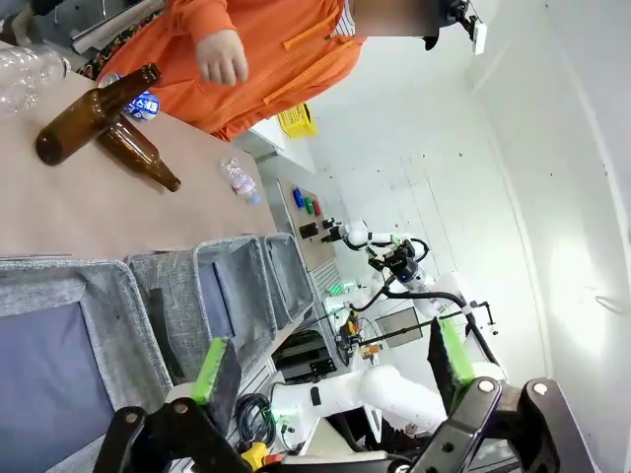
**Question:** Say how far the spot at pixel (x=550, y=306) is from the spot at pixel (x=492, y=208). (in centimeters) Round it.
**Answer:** About 116 cm

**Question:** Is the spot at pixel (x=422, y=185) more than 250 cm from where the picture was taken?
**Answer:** Yes

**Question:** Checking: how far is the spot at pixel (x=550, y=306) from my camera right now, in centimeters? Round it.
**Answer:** About 296 cm

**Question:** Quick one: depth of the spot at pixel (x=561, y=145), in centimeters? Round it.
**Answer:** About 205 cm

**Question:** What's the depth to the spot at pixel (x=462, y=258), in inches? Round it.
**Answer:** About 133 in

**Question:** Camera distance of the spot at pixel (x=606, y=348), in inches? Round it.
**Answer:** About 79 in

